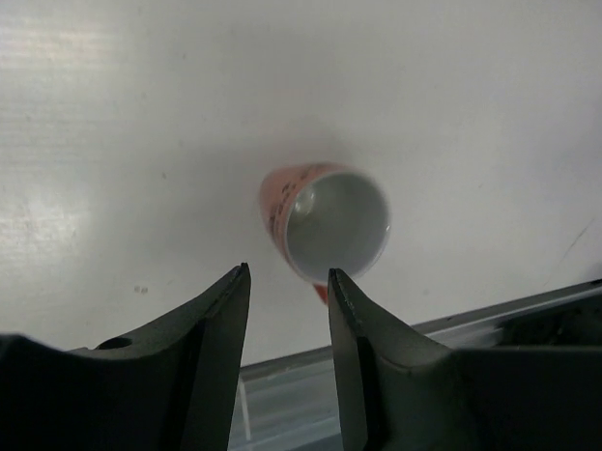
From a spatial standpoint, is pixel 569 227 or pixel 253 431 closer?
pixel 253 431

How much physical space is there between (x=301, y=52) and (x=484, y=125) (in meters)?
0.19

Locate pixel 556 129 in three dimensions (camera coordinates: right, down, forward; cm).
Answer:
(25.7, -9.7, 37.7)

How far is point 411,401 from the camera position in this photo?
4.7 centimetres

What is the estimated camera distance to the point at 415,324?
377mm

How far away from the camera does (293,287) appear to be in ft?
1.03

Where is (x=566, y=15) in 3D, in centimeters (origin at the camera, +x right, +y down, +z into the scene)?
(24.3, -19.1, 34.3)

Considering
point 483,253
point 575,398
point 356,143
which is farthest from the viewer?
point 483,253

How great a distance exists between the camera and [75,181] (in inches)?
9.29

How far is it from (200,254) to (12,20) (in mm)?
172

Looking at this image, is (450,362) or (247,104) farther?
(247,104)

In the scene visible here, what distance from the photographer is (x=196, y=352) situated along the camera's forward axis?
0.08 m

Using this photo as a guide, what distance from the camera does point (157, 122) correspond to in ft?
0.80

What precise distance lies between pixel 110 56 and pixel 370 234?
189 mm

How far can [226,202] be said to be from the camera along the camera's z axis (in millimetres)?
274

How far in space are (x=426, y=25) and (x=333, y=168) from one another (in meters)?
0.17

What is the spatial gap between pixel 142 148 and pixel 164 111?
28 millimetres

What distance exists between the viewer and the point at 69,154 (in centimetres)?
23.1

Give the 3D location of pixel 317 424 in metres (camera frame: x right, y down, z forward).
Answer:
(0.016, 0.193, 0.363)

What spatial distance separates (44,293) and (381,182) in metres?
0.26

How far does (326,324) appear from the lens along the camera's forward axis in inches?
13.25

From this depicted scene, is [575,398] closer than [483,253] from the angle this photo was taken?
Yes

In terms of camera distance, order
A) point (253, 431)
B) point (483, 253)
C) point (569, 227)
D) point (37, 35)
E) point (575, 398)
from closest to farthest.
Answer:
1. point (575, 398)
2. point (37, 35)
3. point (253, 431)
4. point (483, 253)
5. point (569, 227)
